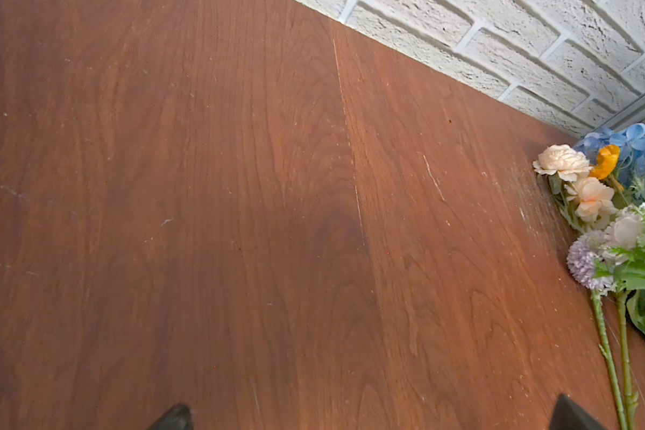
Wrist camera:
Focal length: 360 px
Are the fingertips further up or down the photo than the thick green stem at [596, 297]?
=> down
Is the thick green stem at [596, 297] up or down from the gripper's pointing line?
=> down
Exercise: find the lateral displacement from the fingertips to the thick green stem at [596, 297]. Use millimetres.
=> 264 mm right
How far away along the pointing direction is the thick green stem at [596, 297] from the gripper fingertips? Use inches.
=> 10.9 in
